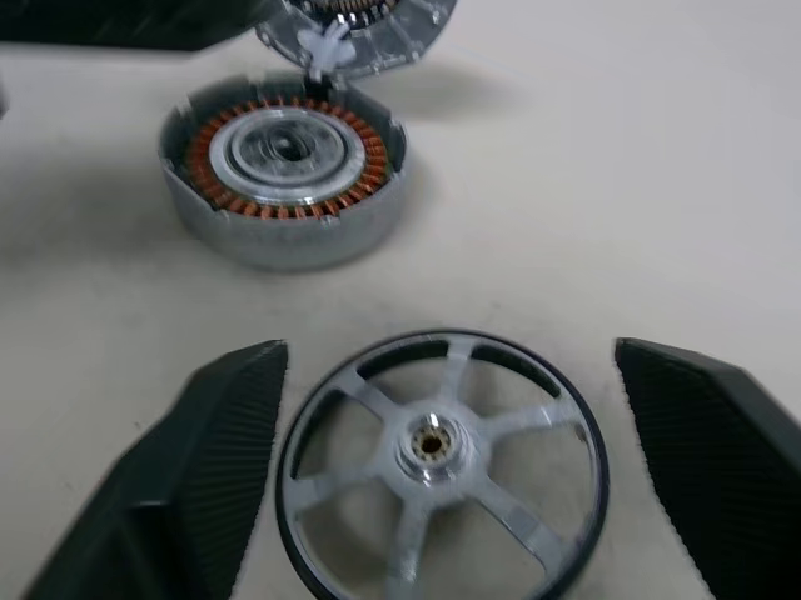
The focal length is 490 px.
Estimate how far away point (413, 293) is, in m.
0.176
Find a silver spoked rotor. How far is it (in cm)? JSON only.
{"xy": [432, 456], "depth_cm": 12.0}
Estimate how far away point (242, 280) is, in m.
0.174
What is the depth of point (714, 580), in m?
0.071
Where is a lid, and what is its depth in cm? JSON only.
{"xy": [343, 38], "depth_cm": 20.1}
